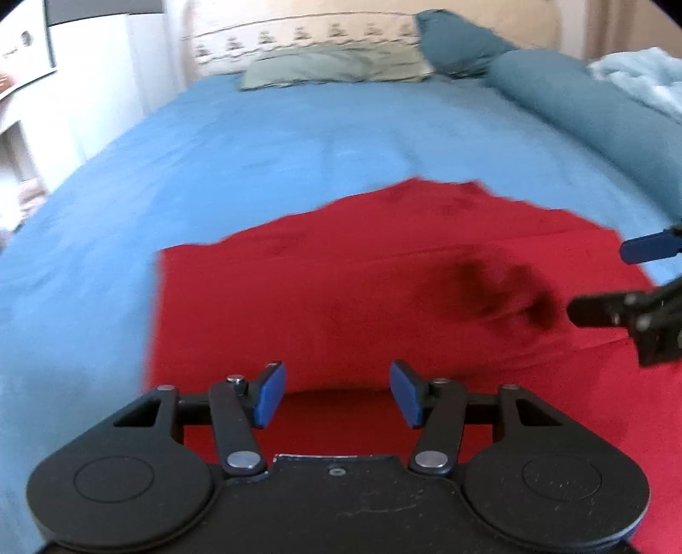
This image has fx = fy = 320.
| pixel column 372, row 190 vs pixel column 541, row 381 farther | Pixel column 372, row 190. |
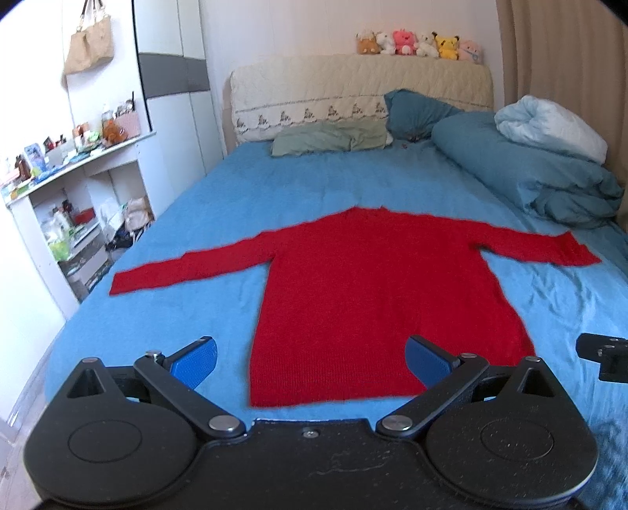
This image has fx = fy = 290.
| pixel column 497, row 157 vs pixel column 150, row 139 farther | Pixel column 150, row 139. |
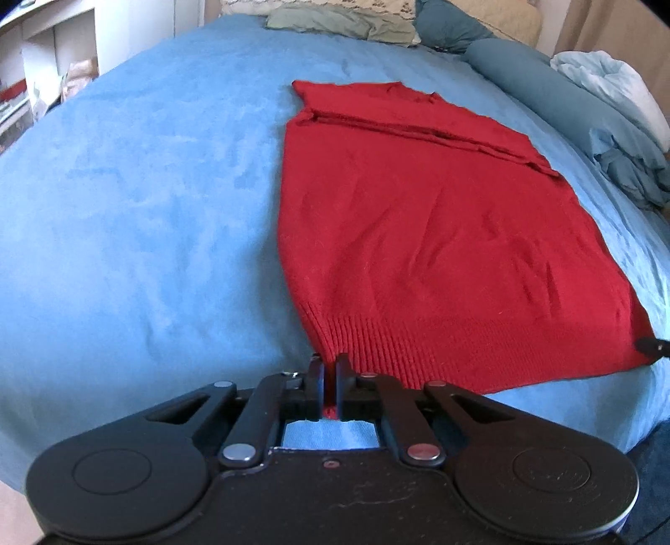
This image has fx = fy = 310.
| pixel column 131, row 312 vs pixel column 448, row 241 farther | Pixel column 448, row 241. |
